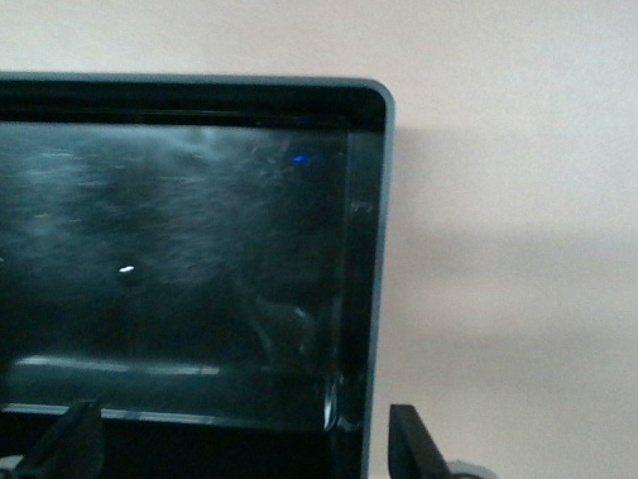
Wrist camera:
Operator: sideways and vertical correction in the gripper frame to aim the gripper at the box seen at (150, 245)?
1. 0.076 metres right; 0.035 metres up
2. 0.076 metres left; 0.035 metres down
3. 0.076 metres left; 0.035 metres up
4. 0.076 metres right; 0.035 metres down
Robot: 3. 0.076 metres left; 0.035 metres up
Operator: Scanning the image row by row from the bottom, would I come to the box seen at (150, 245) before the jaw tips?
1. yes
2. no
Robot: 2. no
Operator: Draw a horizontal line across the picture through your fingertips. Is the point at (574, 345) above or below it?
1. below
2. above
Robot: 2. above
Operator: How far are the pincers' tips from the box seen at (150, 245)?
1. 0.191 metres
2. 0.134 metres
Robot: 1. 0.191 metres
